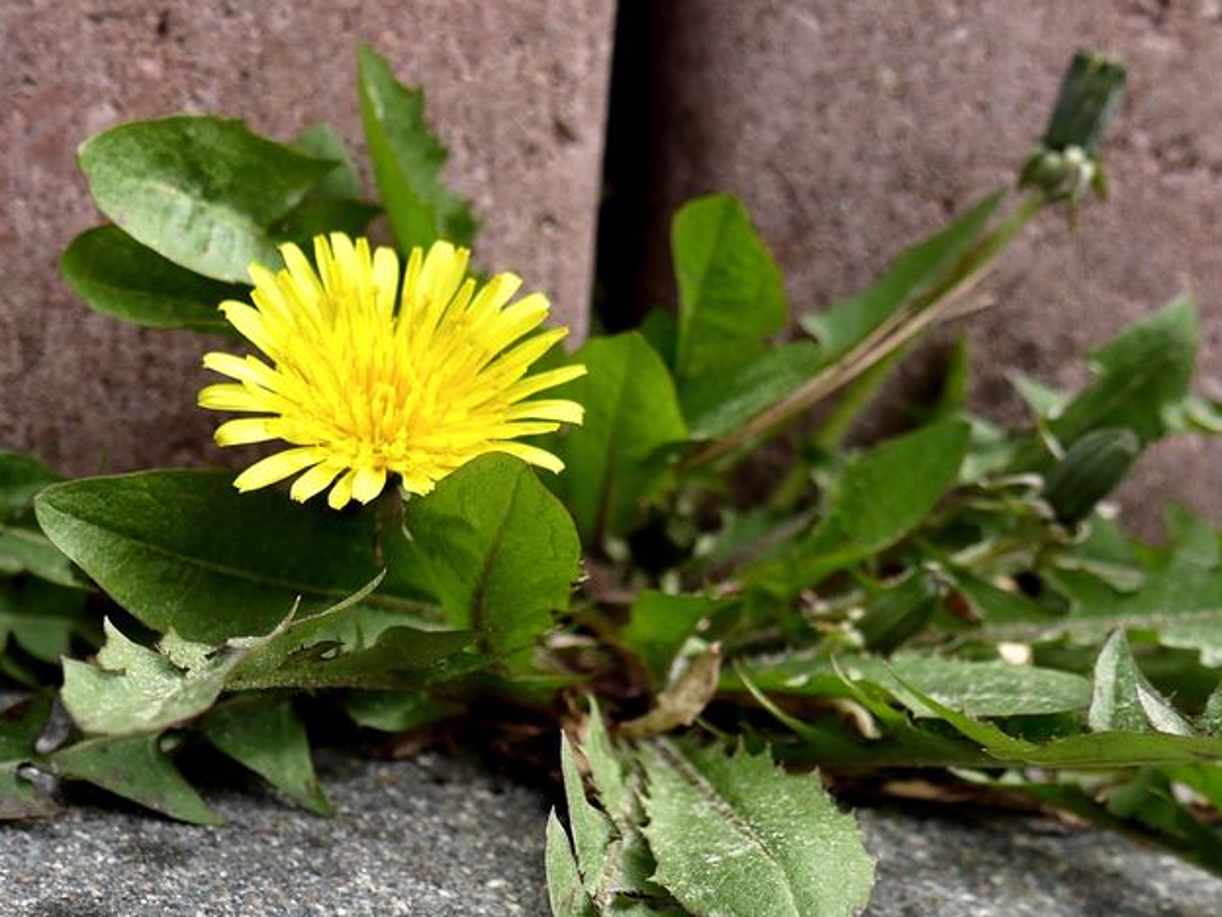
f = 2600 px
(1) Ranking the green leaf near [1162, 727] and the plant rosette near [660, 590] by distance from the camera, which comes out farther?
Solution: plant rosette
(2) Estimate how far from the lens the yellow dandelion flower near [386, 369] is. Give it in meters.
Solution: 0.265
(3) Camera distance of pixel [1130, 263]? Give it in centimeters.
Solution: 35.8
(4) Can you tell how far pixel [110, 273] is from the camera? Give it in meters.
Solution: 0.289
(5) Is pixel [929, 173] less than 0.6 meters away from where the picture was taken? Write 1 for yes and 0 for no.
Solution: 1
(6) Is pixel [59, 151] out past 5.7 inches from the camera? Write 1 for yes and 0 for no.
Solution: 1
